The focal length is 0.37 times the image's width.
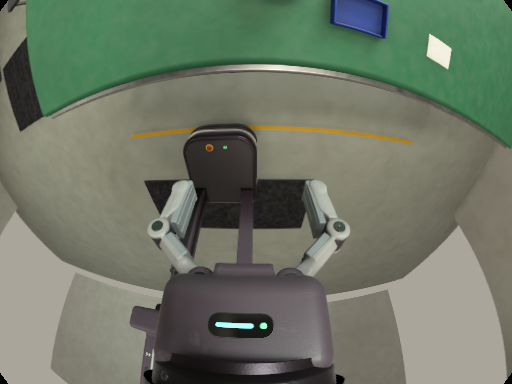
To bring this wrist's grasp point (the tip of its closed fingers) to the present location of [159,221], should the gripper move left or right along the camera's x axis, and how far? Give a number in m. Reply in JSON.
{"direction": "left", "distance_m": 0.045}

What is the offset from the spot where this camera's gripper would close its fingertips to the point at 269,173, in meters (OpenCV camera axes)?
(0.118, -0.153, 1.462)

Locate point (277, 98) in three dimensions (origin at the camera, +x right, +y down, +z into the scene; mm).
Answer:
(144, -625, 1153)

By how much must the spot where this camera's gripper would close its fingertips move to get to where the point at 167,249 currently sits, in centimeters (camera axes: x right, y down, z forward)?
(-3.7, 2.9, -4.1)

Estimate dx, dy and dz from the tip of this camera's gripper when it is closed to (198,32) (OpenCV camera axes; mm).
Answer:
(-113, -323, 156)

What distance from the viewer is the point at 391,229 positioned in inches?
87.49

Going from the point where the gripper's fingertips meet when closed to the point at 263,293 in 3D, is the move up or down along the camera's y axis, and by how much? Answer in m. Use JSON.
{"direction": "down", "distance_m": 0.033}

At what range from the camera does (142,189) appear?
5.576ft

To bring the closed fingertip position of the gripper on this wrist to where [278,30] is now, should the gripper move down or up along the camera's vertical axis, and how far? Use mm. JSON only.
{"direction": "up", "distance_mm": 321}

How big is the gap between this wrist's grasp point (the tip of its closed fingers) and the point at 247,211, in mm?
1061

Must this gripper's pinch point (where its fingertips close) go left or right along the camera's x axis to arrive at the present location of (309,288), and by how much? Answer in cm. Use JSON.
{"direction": "right", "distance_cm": 2.2}

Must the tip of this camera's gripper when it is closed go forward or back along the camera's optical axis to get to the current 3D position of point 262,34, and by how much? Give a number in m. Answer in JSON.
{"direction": "forward", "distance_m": 0.166}

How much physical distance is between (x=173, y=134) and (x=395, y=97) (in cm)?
176.4

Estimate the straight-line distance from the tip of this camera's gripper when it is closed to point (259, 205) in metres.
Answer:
1.70

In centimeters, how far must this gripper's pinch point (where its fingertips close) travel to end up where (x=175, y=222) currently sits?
5.1

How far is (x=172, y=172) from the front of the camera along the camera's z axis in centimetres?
156.5

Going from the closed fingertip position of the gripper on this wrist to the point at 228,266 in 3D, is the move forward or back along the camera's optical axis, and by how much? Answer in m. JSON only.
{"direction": "back", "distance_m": 0.056}

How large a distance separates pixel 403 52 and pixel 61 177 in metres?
3.21

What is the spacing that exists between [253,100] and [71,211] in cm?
323.1

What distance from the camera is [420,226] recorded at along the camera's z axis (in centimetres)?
224.3
